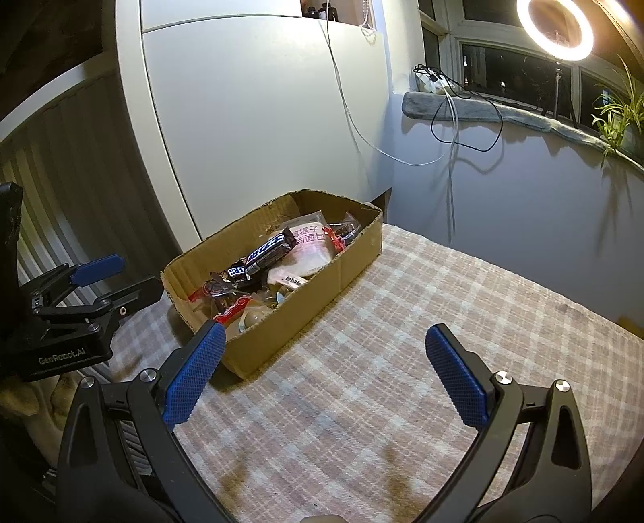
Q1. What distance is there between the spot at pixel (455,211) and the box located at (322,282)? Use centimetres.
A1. 61.6 cm

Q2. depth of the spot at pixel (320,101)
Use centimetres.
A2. 45.9 cm

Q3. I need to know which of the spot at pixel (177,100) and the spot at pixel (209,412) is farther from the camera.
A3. The spot at pixel (177,100)

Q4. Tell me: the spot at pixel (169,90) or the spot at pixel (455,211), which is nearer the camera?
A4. The spot at pixel (169,90)

